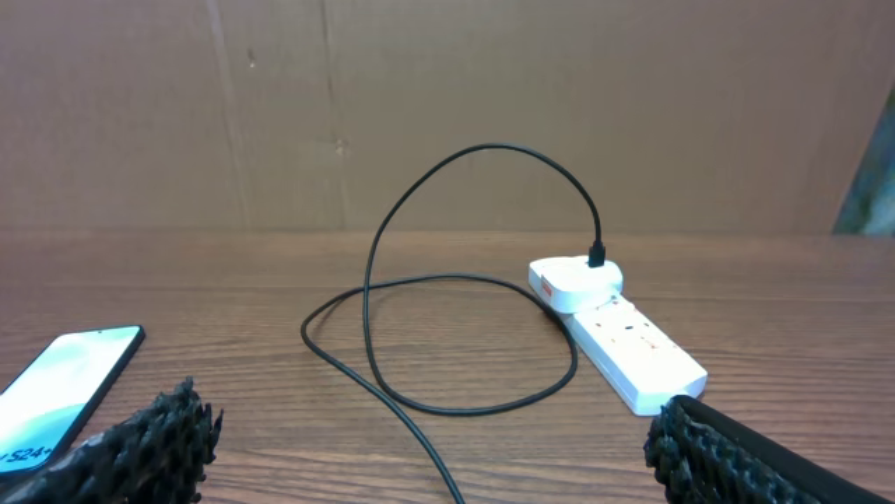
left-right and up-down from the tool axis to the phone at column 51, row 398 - 30.0 centimeters left, 17.4 centimeters down
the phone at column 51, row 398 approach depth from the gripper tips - 19.1 centimeters
